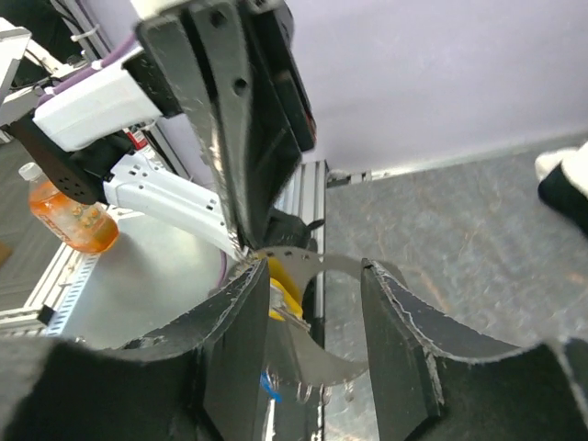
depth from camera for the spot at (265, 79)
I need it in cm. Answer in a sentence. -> From the lens, the spot at (265, 79) is about 21.9cm away.
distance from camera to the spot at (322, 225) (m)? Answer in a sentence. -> From the viewpoint of this photo, the spot at (322, 225) is 0.680m away.
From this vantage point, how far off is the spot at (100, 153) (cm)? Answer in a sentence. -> The z-distance from the camera to the spot at (100, 153) is 48.8cm.
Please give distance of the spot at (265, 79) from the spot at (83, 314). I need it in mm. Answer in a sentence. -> The distance of the spot at (265, 79) from the spot at (83, 314) is about 652mm.
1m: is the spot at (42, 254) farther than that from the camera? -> yes
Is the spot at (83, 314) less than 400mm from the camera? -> no
